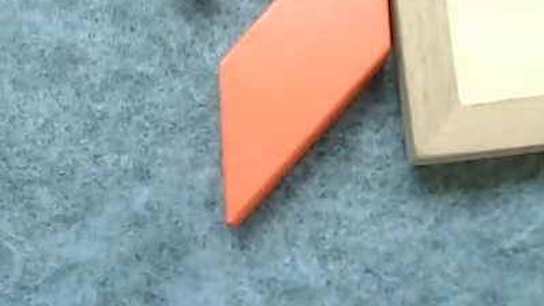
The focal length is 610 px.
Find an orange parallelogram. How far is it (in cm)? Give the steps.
Location: (319, 43)
Endpoints: (254, 24), (345, 104)
Size in pixels = sqrt((345 - 254)^2 + (104 - 24)^2) = 121 px
Real size: about 2.5 cm
Distance from the camera = focal length * real size / size in pixels = 610 * 2.5 / 121 = 12.6 cm
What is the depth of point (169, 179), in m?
0.139
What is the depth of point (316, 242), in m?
0.133
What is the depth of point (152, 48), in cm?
14.1
